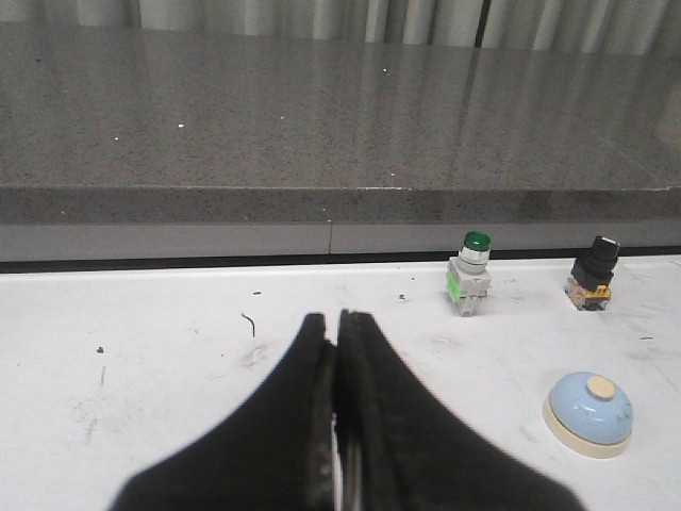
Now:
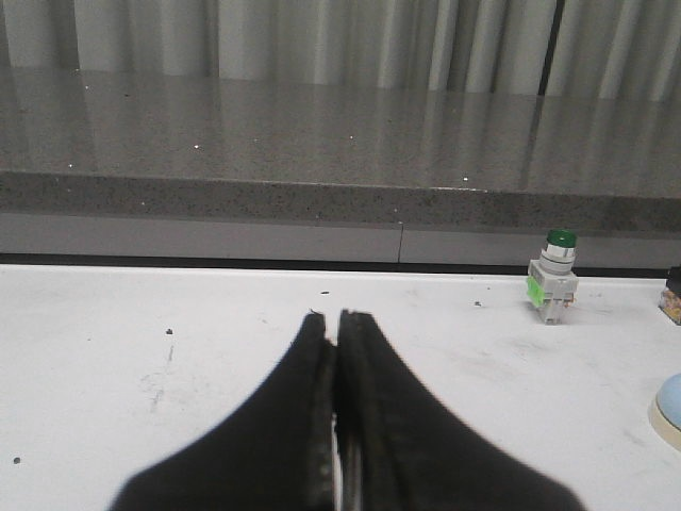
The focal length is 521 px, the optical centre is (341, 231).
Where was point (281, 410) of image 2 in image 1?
on the gripper
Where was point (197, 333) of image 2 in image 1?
[128, 351]
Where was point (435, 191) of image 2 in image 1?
[362, 190]
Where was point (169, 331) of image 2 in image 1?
[100, 349]
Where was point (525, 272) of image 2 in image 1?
[448, 258]
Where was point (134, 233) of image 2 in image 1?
[57, 240]
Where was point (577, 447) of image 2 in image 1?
hidden
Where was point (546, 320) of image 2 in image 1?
[462, 313]
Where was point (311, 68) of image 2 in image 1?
[241, 19]
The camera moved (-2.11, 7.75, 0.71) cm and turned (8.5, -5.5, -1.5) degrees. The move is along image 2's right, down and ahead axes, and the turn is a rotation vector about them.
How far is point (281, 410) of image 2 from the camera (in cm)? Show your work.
Same point in image 1: it moves with the camera, so can't triangulate
Estimated depth ≈ 7.8 cm
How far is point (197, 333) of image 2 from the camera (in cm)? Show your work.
Same point in image 1: (128, 351)
Lens distortion: small
Without the rotation = (128, 351) rotated by (-8.5, 5.5, 1.5) degrees = (172, 425)
Parallax in y = 425 - 333 = 92 px
Pixels from centre = 425 - 231 = 194 px
Depth = (focal length · move down - pixels from centre · move ahead) / parallax = (521 · 7.75 - 194 · 0.71) / 92 = (4037.75 - 137.74) / 92 = 3900.01 / 92 = 42.4 cm
